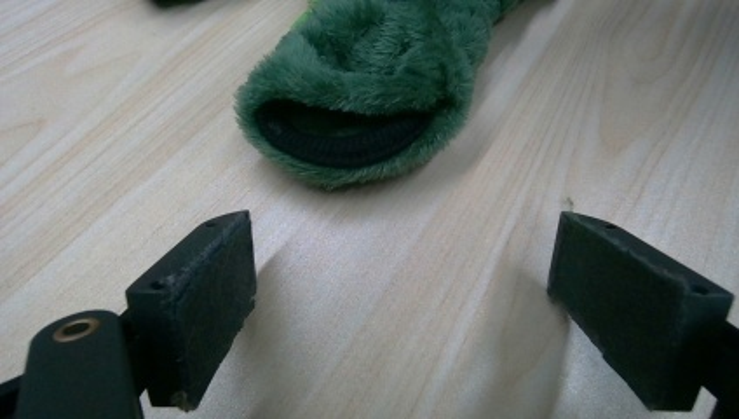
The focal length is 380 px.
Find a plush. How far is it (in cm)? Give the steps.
Pixel: (352, 100)
Opposite edges: (236, 94), (471, 94)
Apparent span = 471 - 236 = 235 px
Physical span ≈ 6.6 cm
Distance = focal length * physical span / apparent span = 380 * 6.6 / 235 = 10.7 cm
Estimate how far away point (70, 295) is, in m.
0.102
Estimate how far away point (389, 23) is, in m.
0.112
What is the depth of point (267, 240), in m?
0.110
